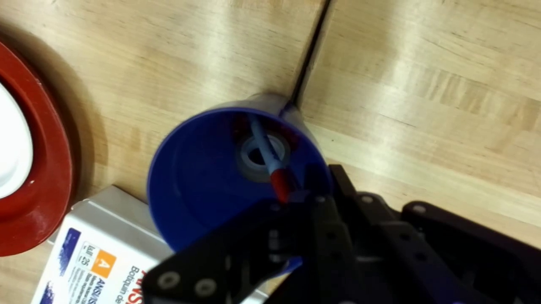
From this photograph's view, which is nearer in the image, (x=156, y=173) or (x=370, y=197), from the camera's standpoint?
(x=370, y=197)

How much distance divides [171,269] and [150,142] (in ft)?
0.80

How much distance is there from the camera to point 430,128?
27.8 cm

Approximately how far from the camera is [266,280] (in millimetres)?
115

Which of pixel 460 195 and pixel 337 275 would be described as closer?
pixel 337 275

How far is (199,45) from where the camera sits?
274 millimetres

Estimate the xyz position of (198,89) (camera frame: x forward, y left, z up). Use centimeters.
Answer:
(28.7, 6.7, 5.8)

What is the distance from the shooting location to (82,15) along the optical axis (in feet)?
0.90

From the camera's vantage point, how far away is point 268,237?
0.11 m

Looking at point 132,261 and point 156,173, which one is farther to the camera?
point 132,261

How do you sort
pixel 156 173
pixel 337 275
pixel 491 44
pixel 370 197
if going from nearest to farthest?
1. pixel 337 275
2. pixel 370 197
3. pixel 156 173
4. pixel 491 44

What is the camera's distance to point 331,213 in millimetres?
115

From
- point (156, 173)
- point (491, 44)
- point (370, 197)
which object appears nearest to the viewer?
point (370, 197)

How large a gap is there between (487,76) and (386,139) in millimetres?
95

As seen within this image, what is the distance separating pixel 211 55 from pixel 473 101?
0.759ft

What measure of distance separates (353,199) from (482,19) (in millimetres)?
219

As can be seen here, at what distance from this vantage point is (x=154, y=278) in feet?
0.27

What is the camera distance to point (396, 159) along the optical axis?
0.954 ft

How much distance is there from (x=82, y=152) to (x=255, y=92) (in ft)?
0.63

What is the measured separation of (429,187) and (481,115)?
78 mm

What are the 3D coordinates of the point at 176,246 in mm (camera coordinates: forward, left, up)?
(162, 49, -50)

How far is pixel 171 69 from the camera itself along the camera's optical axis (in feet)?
0.93

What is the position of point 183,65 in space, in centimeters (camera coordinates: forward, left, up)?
(28.1, 7.9, 7.9)
